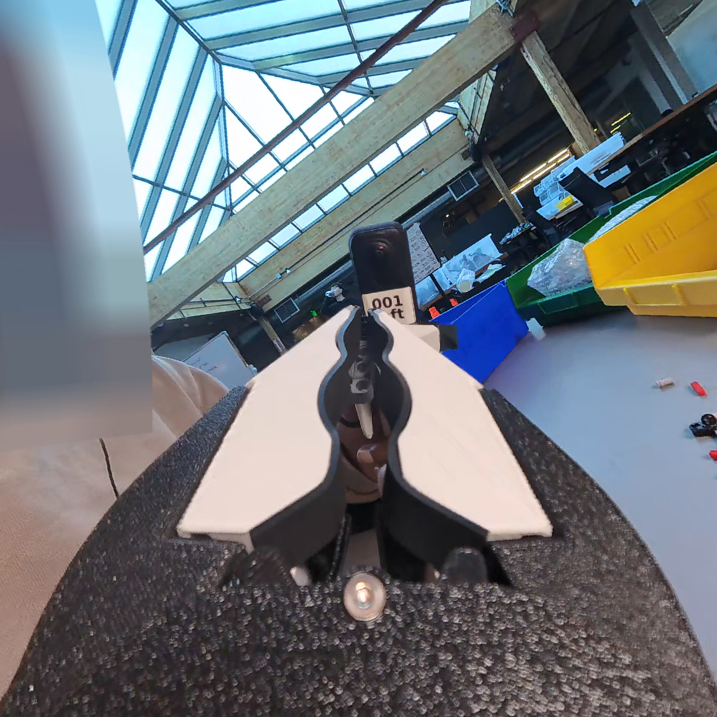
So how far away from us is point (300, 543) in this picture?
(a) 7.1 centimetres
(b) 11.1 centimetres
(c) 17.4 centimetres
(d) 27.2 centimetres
(a)

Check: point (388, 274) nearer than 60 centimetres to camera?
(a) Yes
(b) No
(a)

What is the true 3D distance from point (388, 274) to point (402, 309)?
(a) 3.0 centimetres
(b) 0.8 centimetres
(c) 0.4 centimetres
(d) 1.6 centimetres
(a)

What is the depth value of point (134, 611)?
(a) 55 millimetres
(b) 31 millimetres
(a)

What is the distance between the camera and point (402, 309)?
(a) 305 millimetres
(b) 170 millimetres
(a)

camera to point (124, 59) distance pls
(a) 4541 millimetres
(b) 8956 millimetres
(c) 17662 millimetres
(a)

